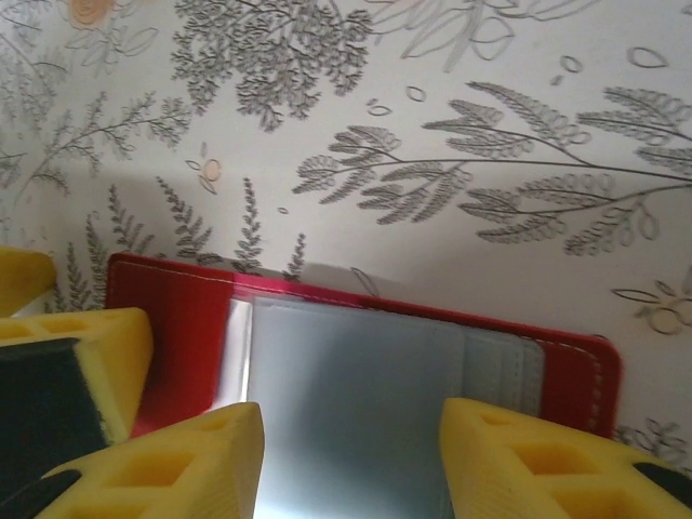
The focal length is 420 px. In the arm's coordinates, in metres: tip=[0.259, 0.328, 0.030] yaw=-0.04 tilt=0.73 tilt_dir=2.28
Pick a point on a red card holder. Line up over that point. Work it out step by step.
Red card holder: pixel (186, 297)
Spot straight below the gripper: (384, 403)
Gap right in the image ~ -0.070 m
Gap up in the image ~ 0.026 m
Image right, in the arm's axes = (cos(yaw), sin(yaw)) = (cos(-0.04), sin(-0.04)) = (0.999, -0.040)
Image up, in the arm's axes = (-sin(yaw), cos(yaw)) = (0.040, 0.999)
Move = gap right * image right + gap up * image up = -0.070 * (0.999, -0.040) + 0.026 * (0.040, 0.999) = (-0.069, 0.029) m
New position = tip + move = (0.259, 0.328) + (-0.069, 0.029) = (0.190, 0.357) m
Distance to move = sqrt((-0.069)**2 + 0.029**2) = 0.075 m
Lined up to begin with (within 0.02 m)? 0.075 >= 0.02, so no
